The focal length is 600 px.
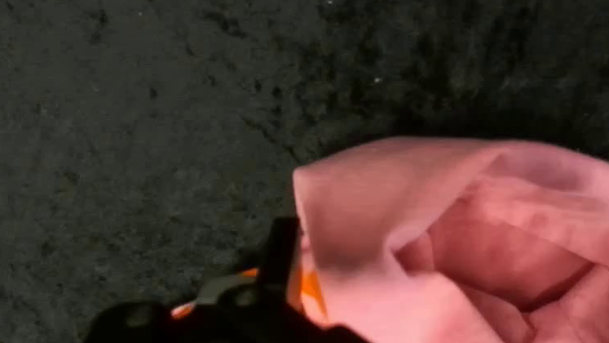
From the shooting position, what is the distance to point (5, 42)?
22.6cm

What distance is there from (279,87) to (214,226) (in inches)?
2.60

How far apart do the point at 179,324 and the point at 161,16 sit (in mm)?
129

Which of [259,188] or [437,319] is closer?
[437,319]

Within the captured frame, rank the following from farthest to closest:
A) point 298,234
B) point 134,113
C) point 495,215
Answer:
point 134,113 > point 495,215 > point 298,234

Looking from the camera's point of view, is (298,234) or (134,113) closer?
(298,234)

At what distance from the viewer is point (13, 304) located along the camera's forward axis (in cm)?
28.0

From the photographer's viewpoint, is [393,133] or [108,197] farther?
[108,197]

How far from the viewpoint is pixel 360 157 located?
0.197 m

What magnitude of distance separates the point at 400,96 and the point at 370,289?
73mm

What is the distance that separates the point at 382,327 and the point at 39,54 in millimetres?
157

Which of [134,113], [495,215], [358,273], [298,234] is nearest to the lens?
[298,234]

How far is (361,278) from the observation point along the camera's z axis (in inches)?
6.72

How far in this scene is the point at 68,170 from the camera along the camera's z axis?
245 mm

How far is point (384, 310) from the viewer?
0.173 metres

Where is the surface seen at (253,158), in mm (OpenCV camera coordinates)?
(-19, -5, 230)

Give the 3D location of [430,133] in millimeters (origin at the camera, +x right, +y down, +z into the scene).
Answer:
(46, -14, 214)

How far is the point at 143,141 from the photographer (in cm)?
23.4

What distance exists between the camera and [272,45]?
0.687 ft

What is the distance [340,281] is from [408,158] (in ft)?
0.152

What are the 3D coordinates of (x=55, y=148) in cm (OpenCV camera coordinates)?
(-9.7, -0.9, 24.2)

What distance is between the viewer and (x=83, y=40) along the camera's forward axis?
220mm

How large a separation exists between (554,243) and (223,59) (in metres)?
0.131
